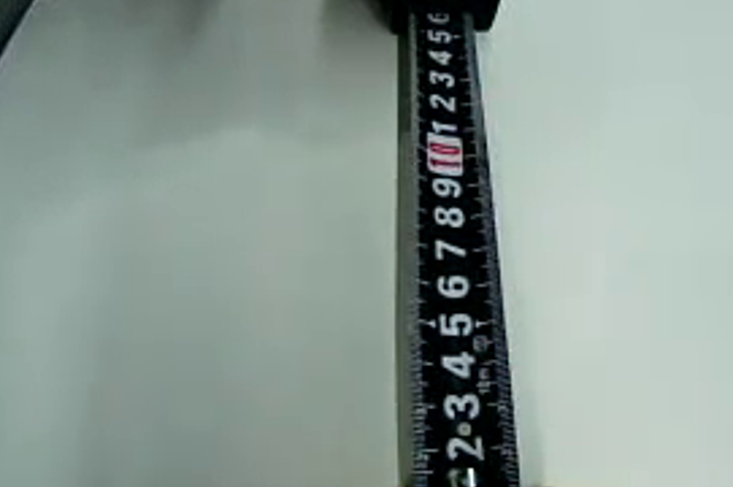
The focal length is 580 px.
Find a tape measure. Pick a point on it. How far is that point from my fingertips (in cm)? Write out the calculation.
Where the fingertips would meet: at (471, 484), depth ≈ 12.5 cm
Tape measure: at (466, 480), depth ≈ 11.4 cm
Ahead = object depth - fingertip depth = 11.4 - 12.5 = -1.1 cm
Right of the fingertips ≈ -0.1 cm
Down from the fingertips ≈ -0.6 cm
Straight-line distance = √(ahead² + right² + down²) = √((-1.1)² + (-0.1)² + (-0.6)²) = 1.3 cm
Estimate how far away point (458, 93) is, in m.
0.170
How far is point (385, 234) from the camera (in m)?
0.159
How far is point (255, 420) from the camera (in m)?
0.134
